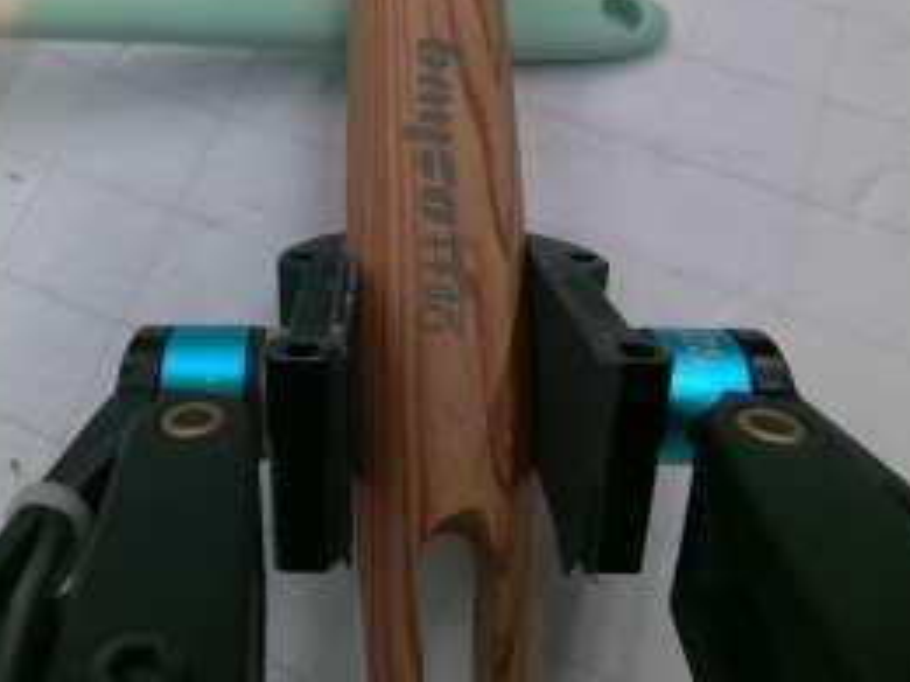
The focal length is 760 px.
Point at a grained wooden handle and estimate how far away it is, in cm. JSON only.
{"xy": [435, 208], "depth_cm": 8.8}
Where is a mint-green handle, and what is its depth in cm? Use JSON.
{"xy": [579, 22], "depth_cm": 12.8}
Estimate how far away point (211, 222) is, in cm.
12.4
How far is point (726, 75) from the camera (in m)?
0.132
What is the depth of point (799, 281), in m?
0.119
